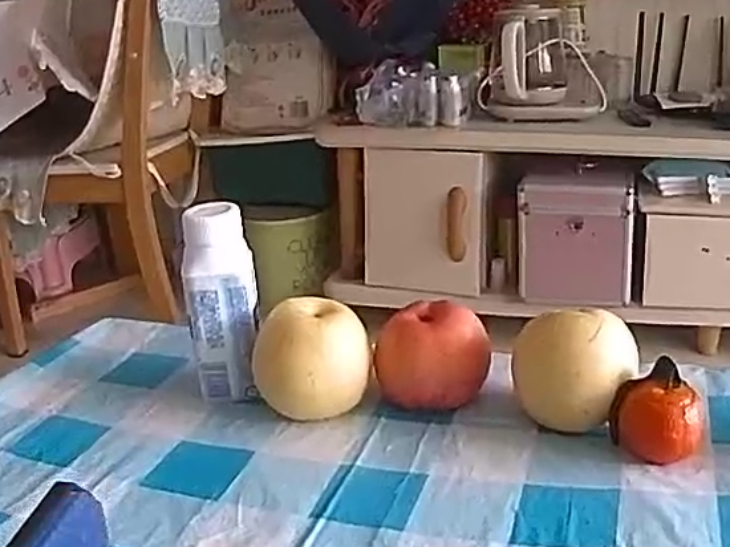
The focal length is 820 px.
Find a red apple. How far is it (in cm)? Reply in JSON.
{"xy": [436, 348], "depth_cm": 51.0}
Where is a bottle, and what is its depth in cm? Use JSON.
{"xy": [215, 247], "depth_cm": 51.9}
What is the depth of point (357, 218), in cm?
165.2
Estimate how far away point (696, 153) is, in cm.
143.2
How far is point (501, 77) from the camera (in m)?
1.547
